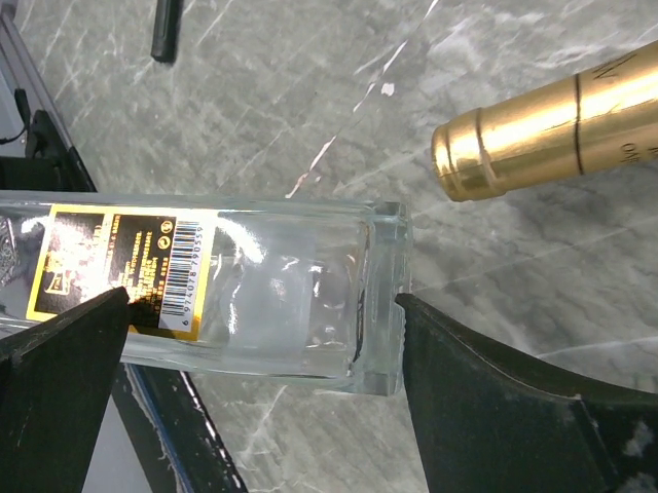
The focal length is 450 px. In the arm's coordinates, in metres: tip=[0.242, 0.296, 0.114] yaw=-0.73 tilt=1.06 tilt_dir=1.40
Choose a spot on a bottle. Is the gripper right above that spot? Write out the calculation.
Bottle: pixel (262, 281)
Going straight down, the gripper lands at: (258, 300)
Error right in the image ≈ 0.007 m
Error up in the image ≈ 0.007 m
Image right, in the arm's axes = (cos(yaw), sin(yaw)) = (cos(-0.73), sin(-0.73)) = (0.745, -0.667)
Image up, in the arm's axes = (-sin(yaw), cos(yaw)) = (0.667, 0.745)
Move = error right * image right + error up * image up = 0.007 * (0.745, -0.667) + 0.007 * (0.667, 0.745) = (0.010, 0.001) m
New position = tip + move = (0.242, 0.296) + (0.010, 0.001) = (0.252, 0.297) m
Length of the move = sqrt(0.010^2 + 0.001^2) = 0.010 m
Lined up (within 0.02 m)? 0.010 < 0.02, so yes
